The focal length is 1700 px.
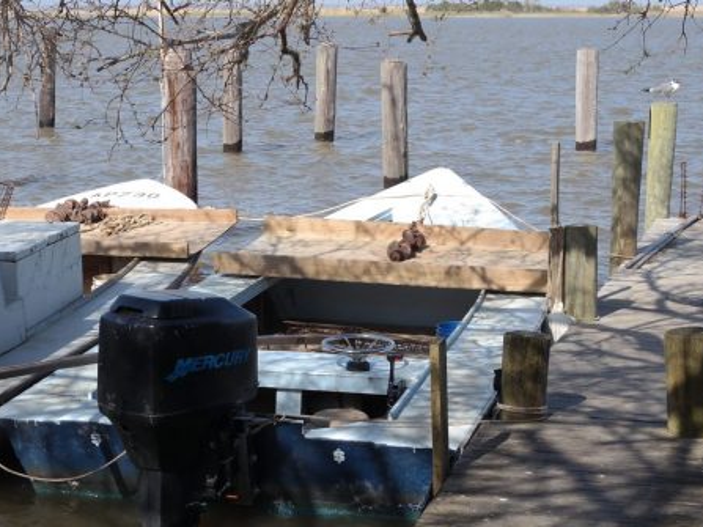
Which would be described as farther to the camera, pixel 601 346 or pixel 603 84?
pixel 603 84

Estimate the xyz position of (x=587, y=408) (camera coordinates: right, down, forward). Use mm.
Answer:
(1265, 781, 9340)

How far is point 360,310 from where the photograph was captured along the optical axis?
13.5 metres

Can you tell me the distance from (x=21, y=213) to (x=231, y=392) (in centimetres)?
752

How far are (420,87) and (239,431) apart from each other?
39692 millimetres

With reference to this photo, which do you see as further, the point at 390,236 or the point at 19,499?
the point at 390,236

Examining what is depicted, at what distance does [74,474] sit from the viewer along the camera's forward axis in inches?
361

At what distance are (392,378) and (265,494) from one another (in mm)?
1077

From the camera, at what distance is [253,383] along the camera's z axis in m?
7.52

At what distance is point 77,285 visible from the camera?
1212 centimetres

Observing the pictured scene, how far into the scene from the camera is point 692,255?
48.0ft

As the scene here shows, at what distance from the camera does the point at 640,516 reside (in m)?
7.48

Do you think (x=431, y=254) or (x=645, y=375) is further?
(x=431, y=254)

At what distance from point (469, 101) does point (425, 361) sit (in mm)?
32042

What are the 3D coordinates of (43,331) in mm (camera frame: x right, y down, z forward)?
(-2075, 457, 11322)

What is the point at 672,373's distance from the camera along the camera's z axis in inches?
331

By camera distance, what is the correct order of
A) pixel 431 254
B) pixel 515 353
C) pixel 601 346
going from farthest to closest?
1. pixel 431 254
2. pixel 601 346
3. pixel 515 353

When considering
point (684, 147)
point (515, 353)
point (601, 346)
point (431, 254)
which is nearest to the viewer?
point (515, 353)

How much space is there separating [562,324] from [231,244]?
342cm

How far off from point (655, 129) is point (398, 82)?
6.27 meters

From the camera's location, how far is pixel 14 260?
11.0 m

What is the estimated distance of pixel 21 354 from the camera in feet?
35.2

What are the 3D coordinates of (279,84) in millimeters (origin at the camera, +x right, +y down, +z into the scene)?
(-1851, -4599, 43577)
